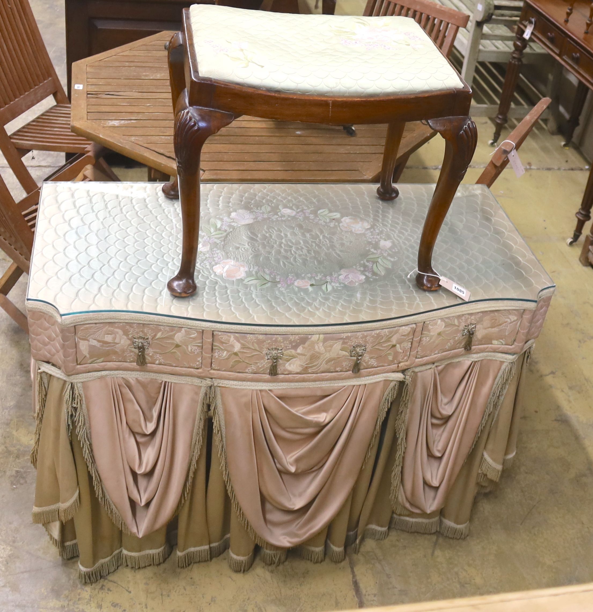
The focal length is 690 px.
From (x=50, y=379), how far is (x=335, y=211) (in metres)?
0.94

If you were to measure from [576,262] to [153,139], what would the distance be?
2.06 m

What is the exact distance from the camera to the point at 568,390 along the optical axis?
264cm

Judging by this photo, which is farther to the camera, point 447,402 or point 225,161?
point 225,161

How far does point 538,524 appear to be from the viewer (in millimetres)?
2186

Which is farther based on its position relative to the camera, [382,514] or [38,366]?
[382,514]

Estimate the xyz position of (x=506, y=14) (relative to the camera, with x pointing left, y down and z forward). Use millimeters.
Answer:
(-1187, -1644, 3877)

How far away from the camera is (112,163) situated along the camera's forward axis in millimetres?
3584

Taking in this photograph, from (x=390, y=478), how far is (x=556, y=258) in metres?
1.79

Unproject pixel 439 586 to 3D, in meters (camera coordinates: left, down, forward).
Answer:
(-0.42, 0.81, 1.99)

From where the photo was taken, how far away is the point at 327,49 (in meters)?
1.64

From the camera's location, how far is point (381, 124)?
9.04 feet

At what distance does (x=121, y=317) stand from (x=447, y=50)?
169 centimetres

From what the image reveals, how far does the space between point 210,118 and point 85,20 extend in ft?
7.09

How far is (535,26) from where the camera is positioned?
3412mm

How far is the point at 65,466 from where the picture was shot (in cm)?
168

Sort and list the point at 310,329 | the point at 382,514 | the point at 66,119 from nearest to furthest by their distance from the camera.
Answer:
the point at 310,329, the point at 382,514, the point at 66,119

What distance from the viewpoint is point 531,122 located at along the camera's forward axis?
1859 millimetres

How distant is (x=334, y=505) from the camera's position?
1851mm

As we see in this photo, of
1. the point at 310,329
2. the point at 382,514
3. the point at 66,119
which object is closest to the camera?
the point at 310,329

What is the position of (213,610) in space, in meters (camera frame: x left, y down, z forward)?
(0.23, 0.83, 1.88)

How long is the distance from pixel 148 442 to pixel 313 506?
0.48 metres

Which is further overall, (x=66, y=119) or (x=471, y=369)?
(x=66, y=119)
